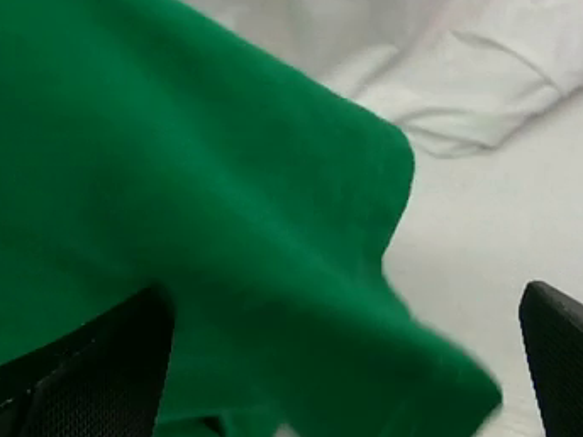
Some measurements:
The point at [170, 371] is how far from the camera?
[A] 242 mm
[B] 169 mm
B

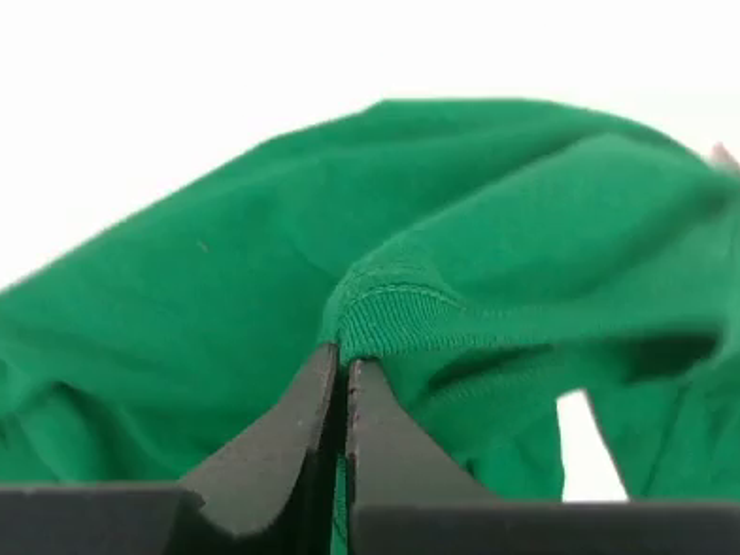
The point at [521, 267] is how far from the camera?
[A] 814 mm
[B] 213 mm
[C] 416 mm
B

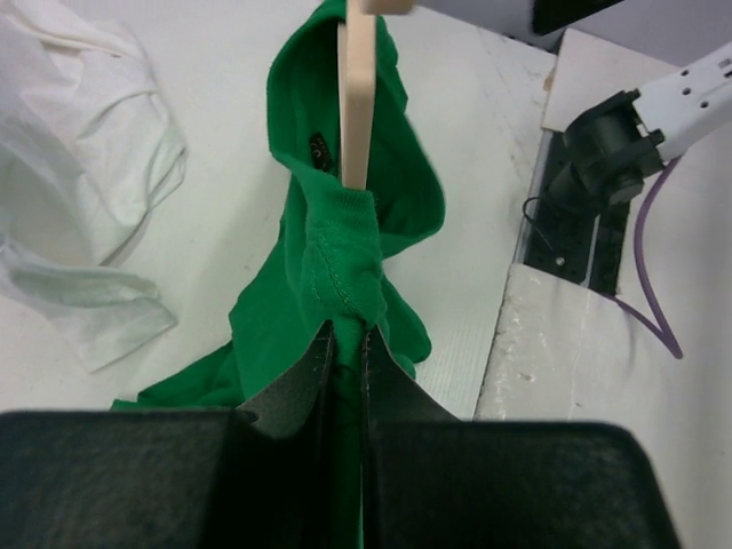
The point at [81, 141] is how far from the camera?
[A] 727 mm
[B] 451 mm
B

